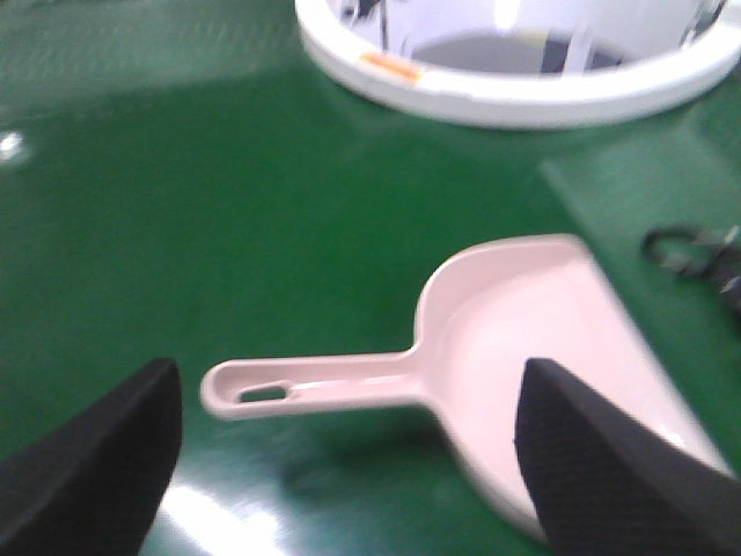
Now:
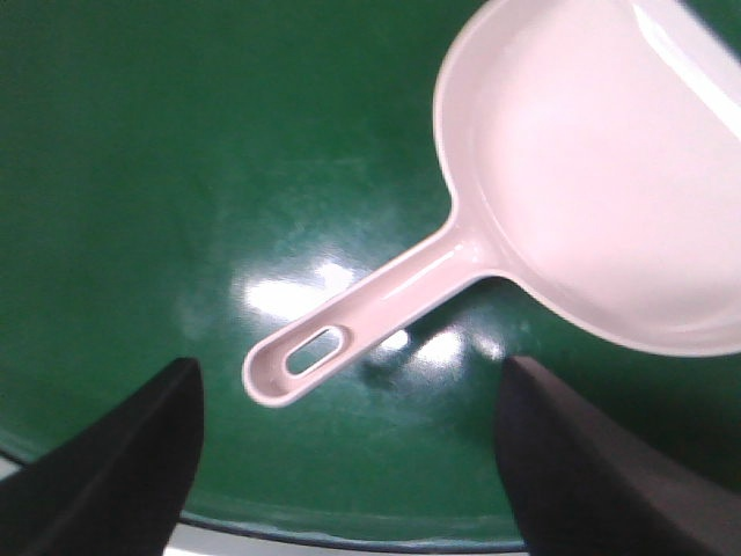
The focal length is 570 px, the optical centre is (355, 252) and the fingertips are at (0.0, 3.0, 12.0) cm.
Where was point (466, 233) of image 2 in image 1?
[415, 367]
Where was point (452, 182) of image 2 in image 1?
[421, 329]
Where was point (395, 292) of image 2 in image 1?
[342, 382]
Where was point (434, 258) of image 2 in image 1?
[384, 374]
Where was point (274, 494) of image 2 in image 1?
out of view
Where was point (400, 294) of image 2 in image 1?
[346, 385]
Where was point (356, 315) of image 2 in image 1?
[306, 384]
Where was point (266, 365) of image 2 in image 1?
[225, 385]
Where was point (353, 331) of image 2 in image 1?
[299, 392]
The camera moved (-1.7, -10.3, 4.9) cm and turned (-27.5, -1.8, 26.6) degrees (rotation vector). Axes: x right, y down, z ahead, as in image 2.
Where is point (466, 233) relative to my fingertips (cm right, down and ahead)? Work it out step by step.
In image 1: (415, 367)
Lens distortion: small
With the camera's turn undone = (415, 367) rotated by (27.5, 1.8, -26.6) degrees = (417, 52)
Disparity in y = 52 - 233 = -181 px
Pixels from centre = 52 - 252 = -200 px
Depth = (focal length * move down - pixels from centre * move ahead) / disparity = (570 * (-10.3) - (-200) * 4.9) / (-181) = (-5871 - (-980)) / (-181) = -4891 / (-181) = 27.0 cm
Right of the camera = (x - centre x) * depth / focal length = (466 - 355) * 27.0 / 570 = 5.3 cm
Down from the camera = (y - centre y) * depth / focal length = (233 - 252) * 27.0 / 570 = -0.9 cm
From the fingertips = (right, down, depth) - fingertips = (5.3, -0.9, 27.0) - (0.0, 3.0, 12.0) = (5.3, -3.9, 15.0) cm
Between the fingers? no
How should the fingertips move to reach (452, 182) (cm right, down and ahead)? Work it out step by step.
In image 1: (421, 329)
Lens distortion: small
With the camera's turn undone = (421, 329) rotated by (27.5, 1.8, -26.6) degrees = (407, 10)
Disparity in y = 10 - 182 = -172 px
Pixels from centre = 10 - 252 = -242 px
Depth = (focal length * move down - pixels from centre * move ahead) / disparity = (570 * (-10.3) - (-242) * 4.9) / (-172) = (-5871 - (-1185.8)) / (-172) = -4685.2 / (-172) = 27.2 cm
Right of the camera = (x - centre x) * depth / focal length = (452 - 355) * 27.2 / 570 = 4.6 cm
Down from the camera = (y - centre y) * depth / focal length = (182 - 252) * 27.2 / 570 = -3.3 cm
From the fingertips = (right, down, depth) - fingertips = (4.6, -3.3, 27.2) - (0.0, 3.0, 12.0) = (4.6, -6.3, 15.2) cm
Between the fingers? no
